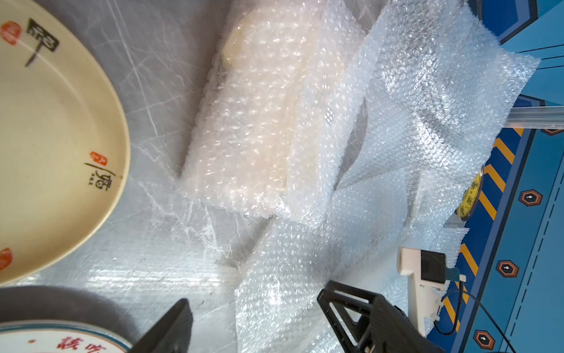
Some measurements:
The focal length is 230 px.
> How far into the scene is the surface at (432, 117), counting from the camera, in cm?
35.0
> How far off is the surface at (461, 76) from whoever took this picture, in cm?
34.5
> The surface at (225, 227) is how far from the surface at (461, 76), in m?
0.398
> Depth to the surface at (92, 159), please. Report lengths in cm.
14.7
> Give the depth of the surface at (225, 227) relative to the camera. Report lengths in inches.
8.5
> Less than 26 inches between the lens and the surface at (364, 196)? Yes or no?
Yes.
